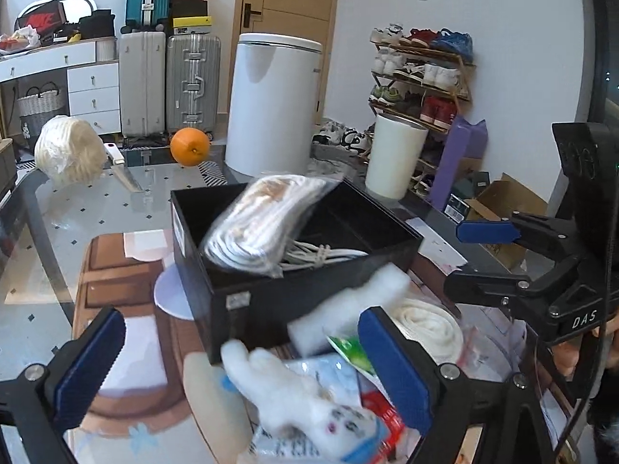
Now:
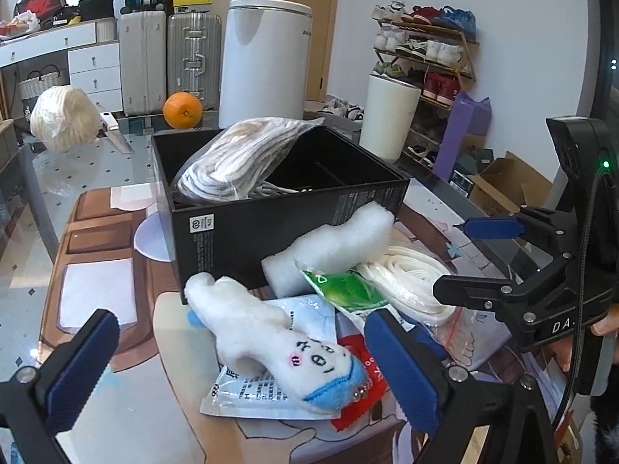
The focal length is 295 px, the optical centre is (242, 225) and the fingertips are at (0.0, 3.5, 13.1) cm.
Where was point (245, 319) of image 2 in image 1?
[286, 394]
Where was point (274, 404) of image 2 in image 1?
[308, 460]
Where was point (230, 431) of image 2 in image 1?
out of view
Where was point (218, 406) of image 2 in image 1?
[255, 462]
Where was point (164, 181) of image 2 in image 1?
[191, 244]
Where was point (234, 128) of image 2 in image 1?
[256, 186]
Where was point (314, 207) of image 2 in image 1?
[338, 273]
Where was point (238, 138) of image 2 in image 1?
[262, 199]
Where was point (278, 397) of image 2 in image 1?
[311, 453]
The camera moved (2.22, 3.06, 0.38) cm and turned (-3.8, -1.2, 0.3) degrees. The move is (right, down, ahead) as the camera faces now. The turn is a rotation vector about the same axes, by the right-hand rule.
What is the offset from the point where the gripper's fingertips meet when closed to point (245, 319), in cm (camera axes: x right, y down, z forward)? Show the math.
Same point in image 1: (286, 394)
Lens distortion: too large to triangulate
Estimated depth ≈ 12.4 cm
Right of the camera ≈ 0.1 cm
Down from the camera ≈ 4.1 cm
Offset = (right, down, depth) - fingertips = (0.1, 4.1, 12.4) - (0.0, 3.5, 13.1) = (0.1, 0.6, -0.7) cm
Between the fingers? yes
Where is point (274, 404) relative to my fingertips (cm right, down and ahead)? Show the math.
Same point in image 1: (308, 460)
Lens distortion: too large to triangulate
Estimated depth ≈ 11.5 cm
Right of the camera ≈ 1.4 cm
Down from the camera ≈ 8.1 cm
Offset = (right, down, depth) - fingertips = (1.4, 8.1, 11.5) - (0.0, 3.5, 13.1) = (1.4, 4.6, -1.6) cm
Between the fingers? no
